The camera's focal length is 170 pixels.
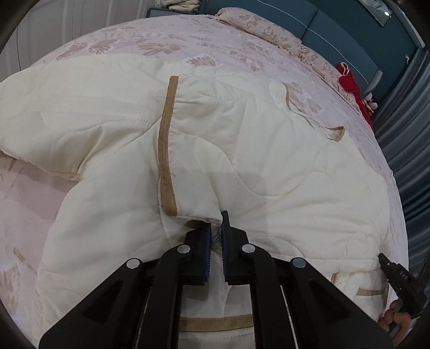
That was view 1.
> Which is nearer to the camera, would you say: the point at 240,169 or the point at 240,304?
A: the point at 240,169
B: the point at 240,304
B
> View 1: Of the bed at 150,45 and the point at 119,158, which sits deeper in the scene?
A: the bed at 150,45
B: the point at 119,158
A
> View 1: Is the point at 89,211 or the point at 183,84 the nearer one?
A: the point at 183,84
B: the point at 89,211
B
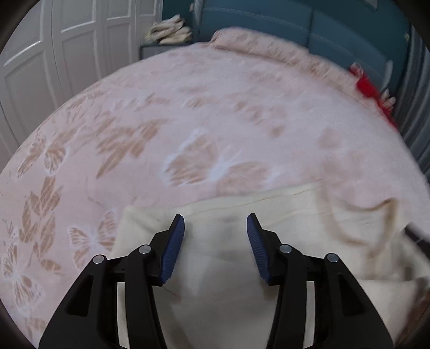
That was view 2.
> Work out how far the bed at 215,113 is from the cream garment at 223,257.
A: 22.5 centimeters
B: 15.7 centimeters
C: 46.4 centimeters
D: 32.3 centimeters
A
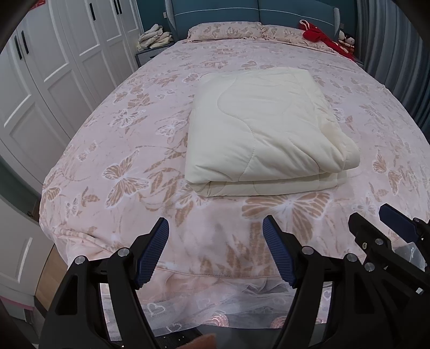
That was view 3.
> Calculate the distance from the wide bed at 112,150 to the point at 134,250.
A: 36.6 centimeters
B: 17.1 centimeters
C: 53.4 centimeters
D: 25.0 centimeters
A
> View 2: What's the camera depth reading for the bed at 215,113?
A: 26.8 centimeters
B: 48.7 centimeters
A
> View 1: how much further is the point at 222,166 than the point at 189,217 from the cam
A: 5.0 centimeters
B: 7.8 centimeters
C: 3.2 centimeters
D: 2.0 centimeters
C
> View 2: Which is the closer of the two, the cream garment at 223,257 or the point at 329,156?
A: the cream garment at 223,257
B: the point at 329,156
A
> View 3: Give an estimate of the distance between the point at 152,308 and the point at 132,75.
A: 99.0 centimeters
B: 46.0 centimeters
A
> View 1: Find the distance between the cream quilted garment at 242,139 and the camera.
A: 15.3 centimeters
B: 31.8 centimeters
A
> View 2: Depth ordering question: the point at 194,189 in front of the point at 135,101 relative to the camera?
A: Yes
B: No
A
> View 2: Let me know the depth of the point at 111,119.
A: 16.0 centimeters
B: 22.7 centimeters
B
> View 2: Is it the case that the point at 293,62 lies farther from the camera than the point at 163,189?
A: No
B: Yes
B
